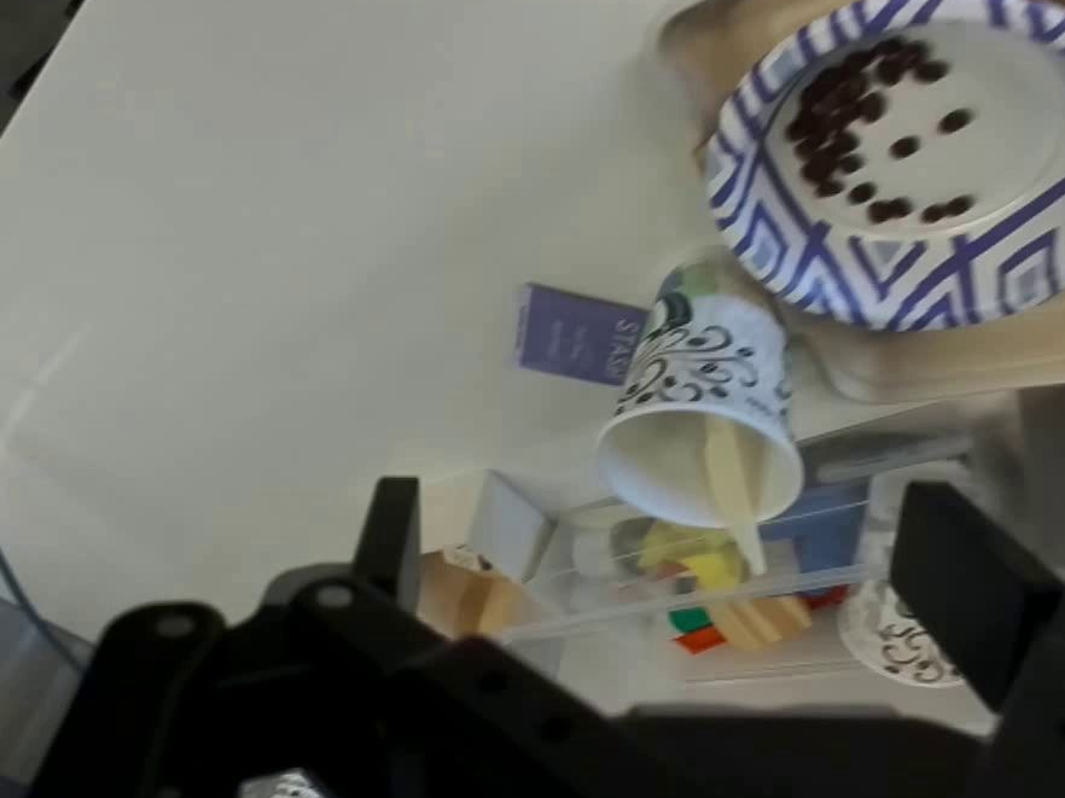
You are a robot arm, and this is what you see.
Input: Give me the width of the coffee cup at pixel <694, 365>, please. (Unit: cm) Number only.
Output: 7.9
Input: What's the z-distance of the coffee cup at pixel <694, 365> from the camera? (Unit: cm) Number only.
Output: 36.8
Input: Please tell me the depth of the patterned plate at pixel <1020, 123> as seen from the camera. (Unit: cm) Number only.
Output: 31.9
